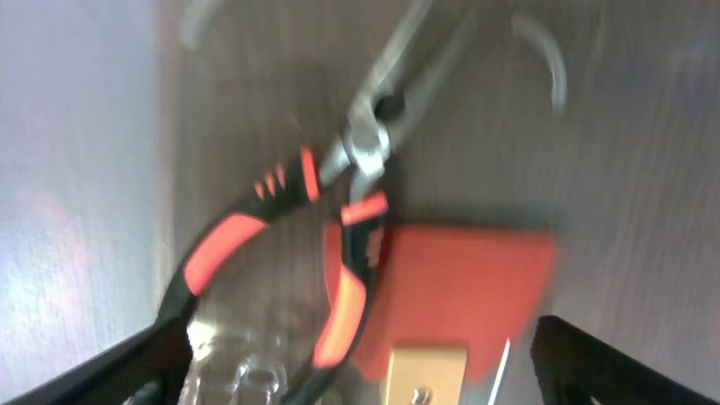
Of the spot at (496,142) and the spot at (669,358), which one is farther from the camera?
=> the spot at (669,358)
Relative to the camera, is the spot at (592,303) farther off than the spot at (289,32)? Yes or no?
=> yes
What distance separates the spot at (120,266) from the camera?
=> 0.150 metres
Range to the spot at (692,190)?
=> 0.186 metres
